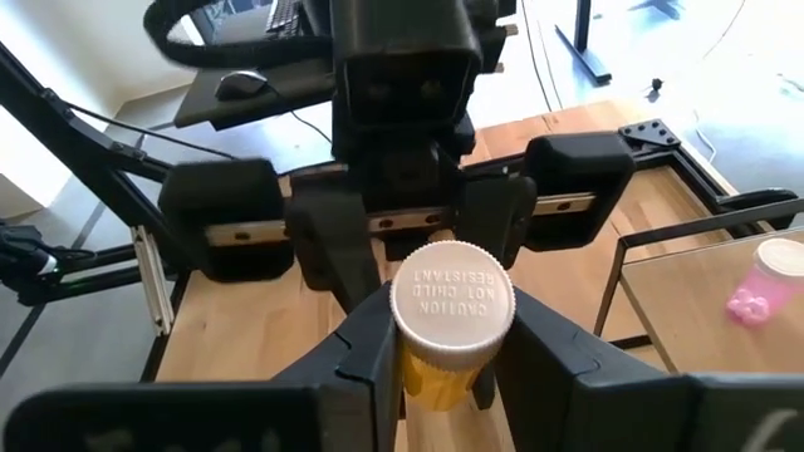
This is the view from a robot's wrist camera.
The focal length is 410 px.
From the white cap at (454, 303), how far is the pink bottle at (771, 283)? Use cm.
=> 25.0 centimeters
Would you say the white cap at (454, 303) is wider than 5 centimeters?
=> nope
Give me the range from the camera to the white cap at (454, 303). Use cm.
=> 8.3 centimeters
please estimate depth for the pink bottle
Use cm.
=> 23.2 centimeters
